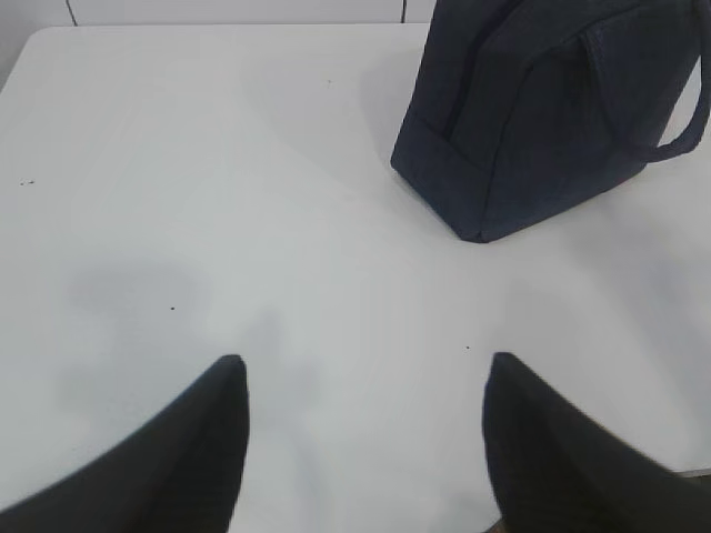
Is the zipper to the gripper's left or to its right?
Right.
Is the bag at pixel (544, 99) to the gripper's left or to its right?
Right.
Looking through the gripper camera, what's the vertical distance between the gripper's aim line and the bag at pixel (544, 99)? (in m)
0.037 meters up.
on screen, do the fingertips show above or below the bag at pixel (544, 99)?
Below.
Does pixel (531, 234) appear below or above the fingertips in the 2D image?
Above.
